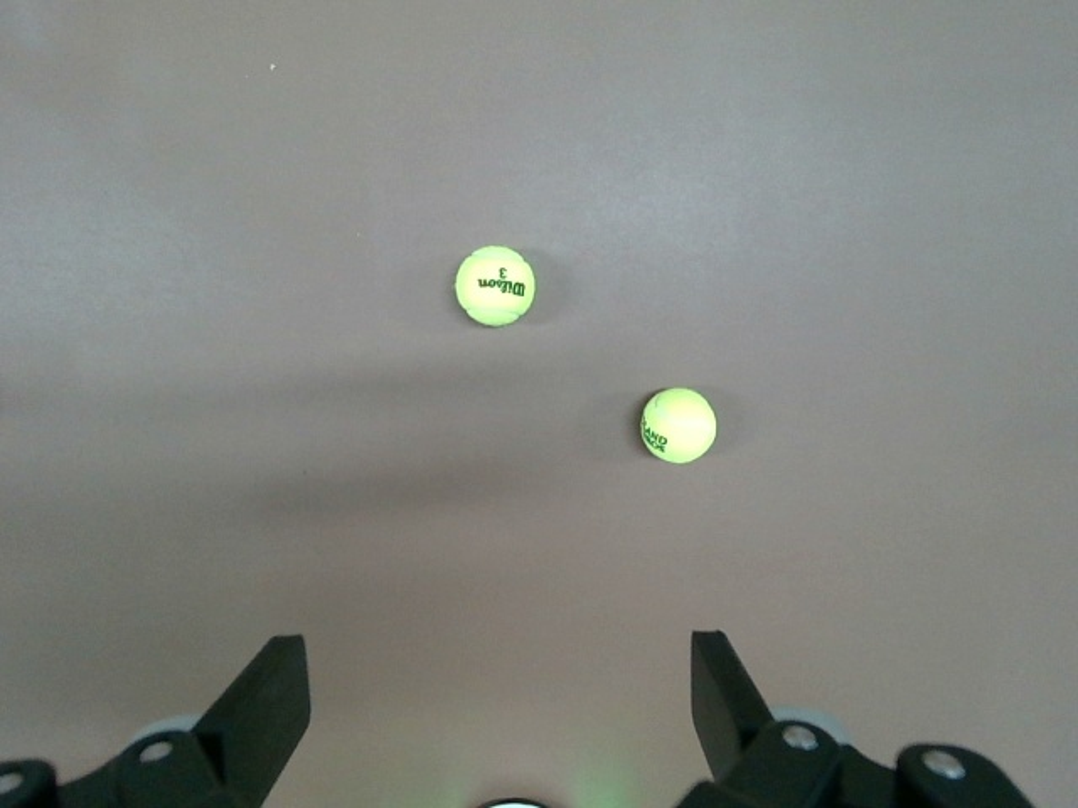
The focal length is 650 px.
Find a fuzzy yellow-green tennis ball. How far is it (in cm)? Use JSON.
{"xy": [496, 278], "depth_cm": 54.1}
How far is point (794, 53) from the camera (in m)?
0.56
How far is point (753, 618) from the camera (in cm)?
67.2
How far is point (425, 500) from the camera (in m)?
0.65
